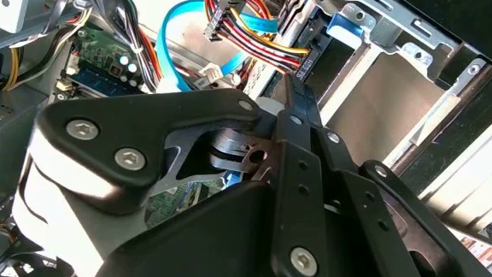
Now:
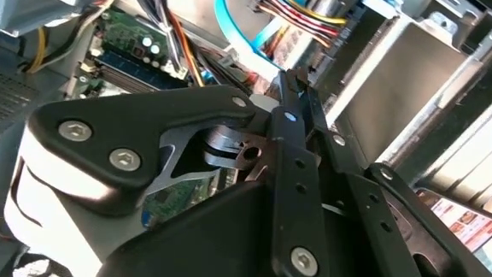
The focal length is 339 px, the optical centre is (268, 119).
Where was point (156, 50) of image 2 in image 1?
[134, 69]
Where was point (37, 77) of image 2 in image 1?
[13, 94]
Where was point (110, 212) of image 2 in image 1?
on the gripper
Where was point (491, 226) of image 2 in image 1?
[491, 253]
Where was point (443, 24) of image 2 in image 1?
[417, 55]
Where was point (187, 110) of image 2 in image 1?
on the gripper
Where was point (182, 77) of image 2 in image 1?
hidden
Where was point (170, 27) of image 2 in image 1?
[141, 48]
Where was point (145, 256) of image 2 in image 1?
on the gripper
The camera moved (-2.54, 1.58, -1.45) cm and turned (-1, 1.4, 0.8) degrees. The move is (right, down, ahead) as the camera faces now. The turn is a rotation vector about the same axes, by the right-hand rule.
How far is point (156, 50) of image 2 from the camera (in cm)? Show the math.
Same point in image 1: (134, 69)
Lens distortion: small
Without the rotation = (134, 69) rotated by (1, -1.4, -0.8) degrees = (123, 64)
Parallax in x = 123 - 156 = -33 px
Pixels from centre = 123 - 268 = -145 px
Depth = (focal length · move right - pixels from centre · move ahead) / parallax = (339 · (-2.54) - (-145) · (-1.45)) / (-33) = (-861.06 - 210.25) / (-33) = -1071.31 / (-33) = 32.5 cm
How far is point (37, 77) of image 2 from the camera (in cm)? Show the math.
Same point in image 1: (13, 94)
Lens distortion: small
Without the rotation = (13, 94) rotated by (1, -1.4, -0.8) degrees = (-1, 91)
Parallax in x = -1 - 37 = -38 px
Pixels from centre = -1 - 268 = -269 px
Depth = (focal length · move right - pixels from centre · move ahead) / parallax = (339 · (-2.54) - (-269) · (-1.45)) / (-38) = (-861.06 - 390.05) / (-38) = -1251.11 / (-38) = 32.9 cm
